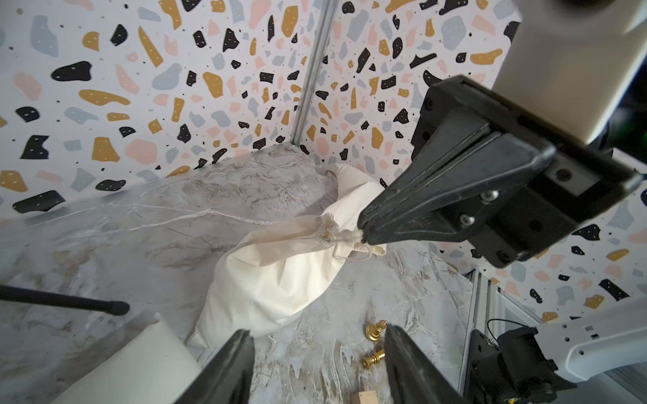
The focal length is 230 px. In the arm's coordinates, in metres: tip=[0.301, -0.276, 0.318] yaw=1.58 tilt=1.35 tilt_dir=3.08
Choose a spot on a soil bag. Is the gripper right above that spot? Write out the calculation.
Soil bag: pixel (274, 273)
Going straight down, the gripper lands: below the picture
Offset right in the picture ≈ -0.012 m
Offset up in the picture ≈ 0.118 m
Picture right, in the arm's axes = (cos(yaw), sin(yaw)) = (cos(1.58), sin(1.58)) = (-0.009, 1.000)
Picture up, in the arm's axes = (-sin(yaw), cos(yaw)) = (-1.000, -0.009)
Move = offset right × picture right + offset up × picture up = -0.012 × (-0.009, 1.000) + 0.118 × (-1.000, -0.009) = (-0.118, -0.013) m
New position = tip + move = (0.301, -0.276) + (-0.118, -0.013) = (0.183, -0.289) m
Length of the move = √((-0.118)² + (-0.013)²) = 0.119 m
Lined up (within 0.02 m)? 0.119 ≥ 0.02, so no
